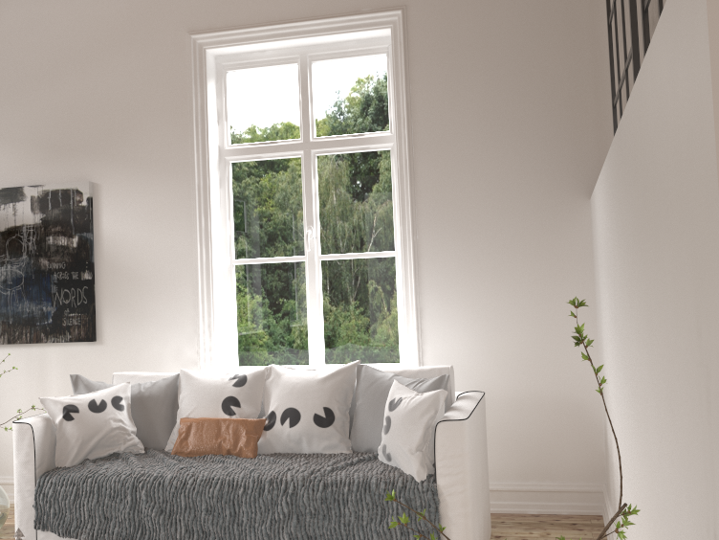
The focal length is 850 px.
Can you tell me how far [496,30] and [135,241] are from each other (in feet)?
7.47

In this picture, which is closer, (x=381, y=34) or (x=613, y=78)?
(x=613, y=78)

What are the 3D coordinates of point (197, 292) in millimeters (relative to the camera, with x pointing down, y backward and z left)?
(123, -4652, 890)

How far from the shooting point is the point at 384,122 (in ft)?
15.3

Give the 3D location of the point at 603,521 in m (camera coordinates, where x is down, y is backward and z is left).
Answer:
(1.18, -4.04, -1.15)

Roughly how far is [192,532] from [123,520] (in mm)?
302

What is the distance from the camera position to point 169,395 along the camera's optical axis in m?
4.00

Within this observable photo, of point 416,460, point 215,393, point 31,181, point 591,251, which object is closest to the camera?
point 416,460

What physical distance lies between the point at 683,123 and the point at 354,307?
3.57 meters

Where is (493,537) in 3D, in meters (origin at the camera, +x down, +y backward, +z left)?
(1.20, -3.85, -0.60)

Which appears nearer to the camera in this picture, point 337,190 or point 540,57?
point 540,57

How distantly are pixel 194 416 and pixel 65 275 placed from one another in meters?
1.47

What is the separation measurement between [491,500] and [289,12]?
2.77 m

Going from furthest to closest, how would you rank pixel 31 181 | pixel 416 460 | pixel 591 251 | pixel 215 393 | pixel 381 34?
1. pixel 31 181
2. pixel 381 34
3. pixel 591 251
4. pixel 215 393
5. pixel 416 460

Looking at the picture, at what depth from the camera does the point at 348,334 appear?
4681 mm

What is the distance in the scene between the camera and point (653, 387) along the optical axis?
5.68ft

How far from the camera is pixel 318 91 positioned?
4742 millimetres

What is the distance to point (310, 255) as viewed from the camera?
470cm

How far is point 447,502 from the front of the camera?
3.18 meters

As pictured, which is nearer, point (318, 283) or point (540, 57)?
point (540, 57)

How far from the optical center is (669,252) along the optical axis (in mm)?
1366

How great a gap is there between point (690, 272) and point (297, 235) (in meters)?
3.69

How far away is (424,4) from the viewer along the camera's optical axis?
14.4ft
